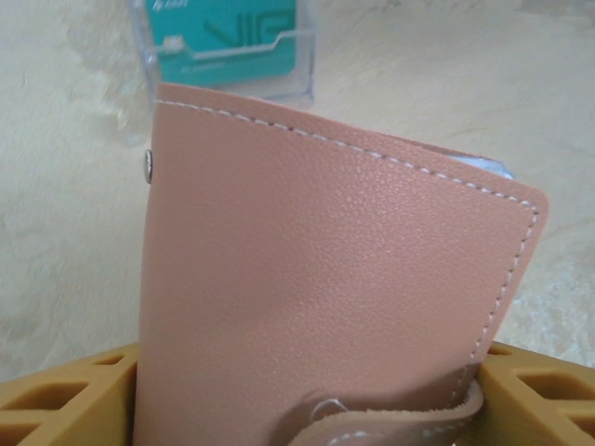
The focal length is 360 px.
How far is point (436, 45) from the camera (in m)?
0.300
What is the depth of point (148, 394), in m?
0.068
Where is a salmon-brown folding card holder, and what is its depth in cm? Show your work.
Pixel: (333, 265)
Opposite edges: (143, 264), (518, 282)
Size in pixels = √((518 - 143)² + (282 - 264)²) = 375 px
Physical size ≈ 6.6 cm
Depth = focal length · physical size / size in pixels = 360 · 6.6 / 375 = 6.3 cm
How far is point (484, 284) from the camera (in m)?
0.063
